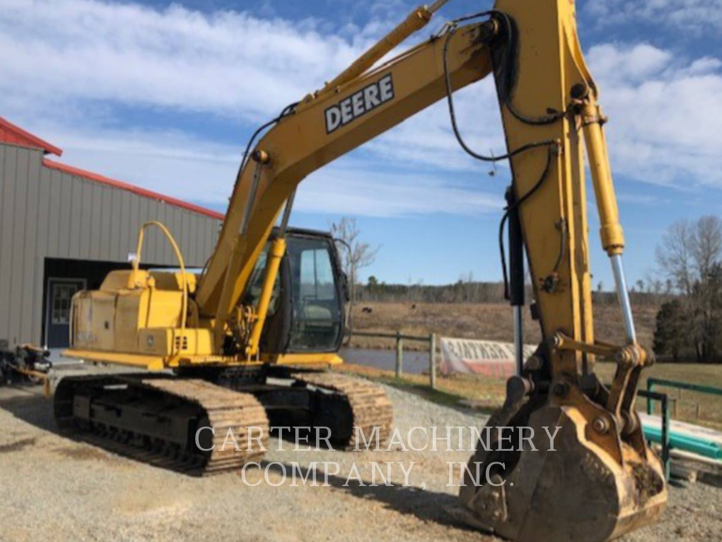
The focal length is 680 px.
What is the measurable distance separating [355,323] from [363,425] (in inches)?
1272

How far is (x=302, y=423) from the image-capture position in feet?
27.9

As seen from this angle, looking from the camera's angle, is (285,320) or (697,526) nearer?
(697,526)

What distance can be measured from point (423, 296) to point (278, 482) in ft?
182

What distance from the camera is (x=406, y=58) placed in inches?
217

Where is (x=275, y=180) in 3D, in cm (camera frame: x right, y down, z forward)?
(-86, -90, 687)

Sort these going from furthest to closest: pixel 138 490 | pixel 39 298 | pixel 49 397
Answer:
pixel 39 298 → pixel 49 397 → pixel 138 490

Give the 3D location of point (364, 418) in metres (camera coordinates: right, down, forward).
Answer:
(0.04, 1.65, 7.60)

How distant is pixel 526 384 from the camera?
4.61 m

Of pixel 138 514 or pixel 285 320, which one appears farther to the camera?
pixel 285 320

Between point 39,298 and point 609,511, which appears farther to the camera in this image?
point 39,298

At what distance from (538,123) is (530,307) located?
135 centimetres

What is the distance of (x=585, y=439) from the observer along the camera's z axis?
13.7 feet

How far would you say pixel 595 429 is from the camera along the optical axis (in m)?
4.18

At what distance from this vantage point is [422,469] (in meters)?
6.76

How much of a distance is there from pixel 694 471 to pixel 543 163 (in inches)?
159

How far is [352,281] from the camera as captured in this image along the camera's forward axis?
24545mm

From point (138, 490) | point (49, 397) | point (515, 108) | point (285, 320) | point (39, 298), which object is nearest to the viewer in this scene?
point (515, 108)

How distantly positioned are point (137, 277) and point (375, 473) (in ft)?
12.2

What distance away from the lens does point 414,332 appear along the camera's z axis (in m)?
39.8

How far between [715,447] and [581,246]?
12.2 ft

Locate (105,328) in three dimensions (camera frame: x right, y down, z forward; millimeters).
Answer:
(-3105, 703, 8309)

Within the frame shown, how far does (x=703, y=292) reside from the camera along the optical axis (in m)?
40.6
